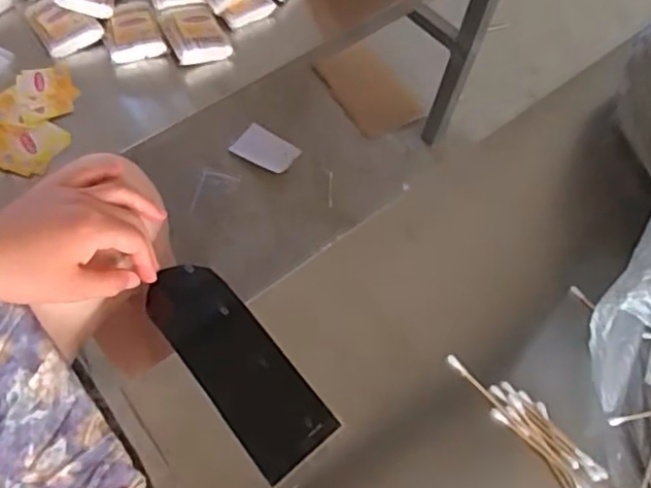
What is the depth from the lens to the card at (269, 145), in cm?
114.2
